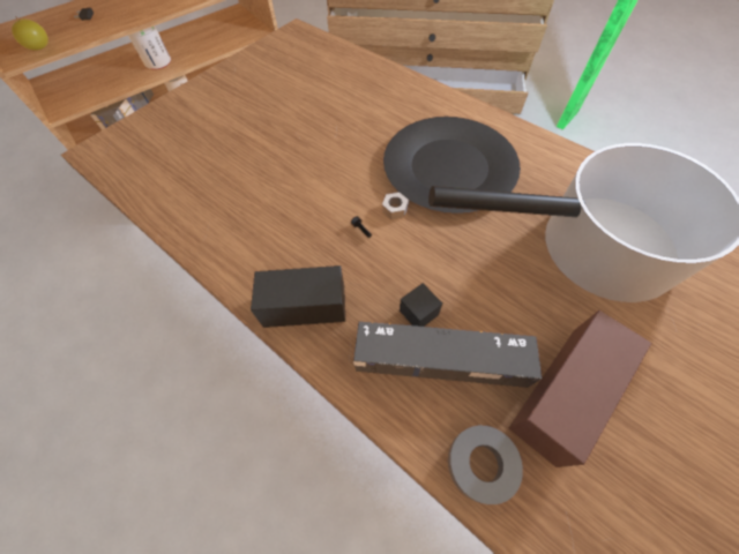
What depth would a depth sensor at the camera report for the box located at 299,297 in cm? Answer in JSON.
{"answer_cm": 40.0}
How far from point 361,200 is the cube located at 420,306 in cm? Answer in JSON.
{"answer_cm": 20.3}
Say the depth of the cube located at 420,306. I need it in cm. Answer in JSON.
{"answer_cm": 41.0}
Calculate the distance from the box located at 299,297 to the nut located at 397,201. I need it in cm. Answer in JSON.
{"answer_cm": 21.3}
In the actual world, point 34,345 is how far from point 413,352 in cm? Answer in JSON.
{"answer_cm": 126.2}
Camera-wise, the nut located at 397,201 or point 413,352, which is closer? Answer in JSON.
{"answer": "point 413,352"}
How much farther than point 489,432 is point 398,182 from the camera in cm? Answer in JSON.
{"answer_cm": 17.4}
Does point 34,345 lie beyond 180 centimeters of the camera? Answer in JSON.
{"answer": false}
